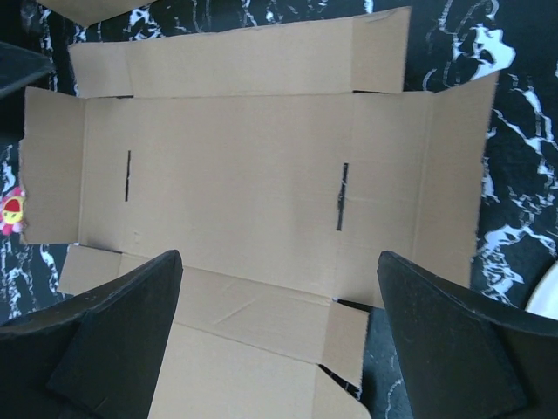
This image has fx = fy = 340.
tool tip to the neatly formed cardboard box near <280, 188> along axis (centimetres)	15
